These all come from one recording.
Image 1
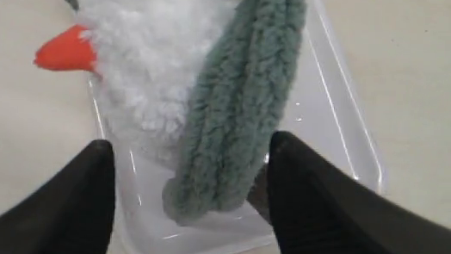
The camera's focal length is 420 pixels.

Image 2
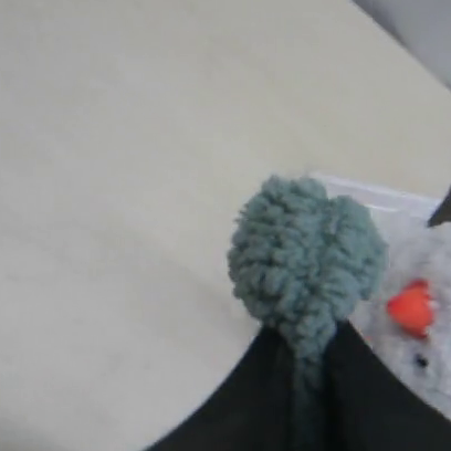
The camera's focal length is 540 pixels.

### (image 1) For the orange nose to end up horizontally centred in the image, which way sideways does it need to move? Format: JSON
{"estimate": "right"}

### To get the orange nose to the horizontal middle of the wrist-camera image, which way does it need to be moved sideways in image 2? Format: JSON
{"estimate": "left"}

